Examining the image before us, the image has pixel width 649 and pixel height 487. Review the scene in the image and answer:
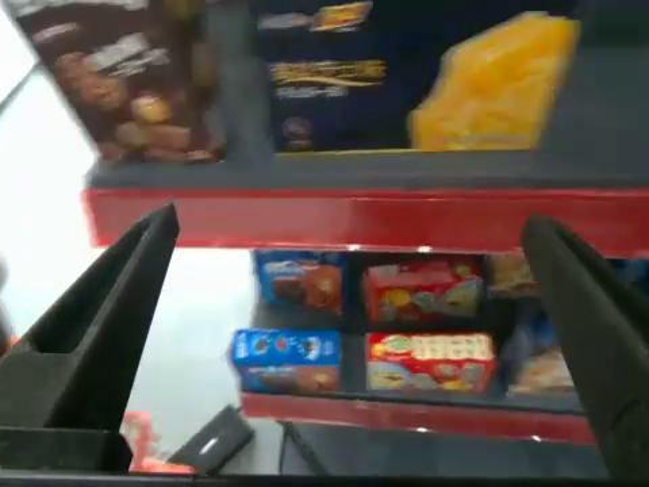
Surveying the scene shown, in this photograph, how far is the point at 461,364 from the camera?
1.626 ft

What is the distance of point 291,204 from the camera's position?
0.260m

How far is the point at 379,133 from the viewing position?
0.256m

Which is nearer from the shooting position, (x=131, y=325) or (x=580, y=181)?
(x=131, y=325)

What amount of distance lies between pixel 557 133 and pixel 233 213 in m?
0.196

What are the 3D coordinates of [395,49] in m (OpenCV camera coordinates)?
(0.035, -0.096, 0.221)

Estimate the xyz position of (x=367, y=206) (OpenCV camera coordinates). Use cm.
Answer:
(2.4, -2.1, 25.6)

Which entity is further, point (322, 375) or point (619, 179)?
point (322, 375)

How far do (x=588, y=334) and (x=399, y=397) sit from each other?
0.470m

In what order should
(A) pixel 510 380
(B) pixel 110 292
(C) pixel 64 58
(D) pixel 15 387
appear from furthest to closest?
(A) pixel 510 380, (C) pixel 64 58, (B) pixel 110 292, (D) pixel 15 387

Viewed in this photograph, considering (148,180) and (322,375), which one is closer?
(148,180)

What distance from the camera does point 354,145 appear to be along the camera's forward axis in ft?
0.865

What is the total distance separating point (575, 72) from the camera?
0.975ft

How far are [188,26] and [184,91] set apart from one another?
0.104 feet

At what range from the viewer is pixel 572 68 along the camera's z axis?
301 millimetres

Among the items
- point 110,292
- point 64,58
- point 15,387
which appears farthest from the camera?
point 64,58

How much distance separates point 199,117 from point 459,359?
1.252 feet

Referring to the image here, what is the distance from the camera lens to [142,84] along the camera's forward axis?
0.235 metres

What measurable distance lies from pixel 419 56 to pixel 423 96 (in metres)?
0.023

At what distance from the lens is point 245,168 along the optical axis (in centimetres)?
26.8

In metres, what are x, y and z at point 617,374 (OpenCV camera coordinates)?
(0.056, 0.025, 0.086)

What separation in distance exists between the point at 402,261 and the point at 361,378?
0.155 m

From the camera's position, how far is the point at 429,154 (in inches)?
10.25
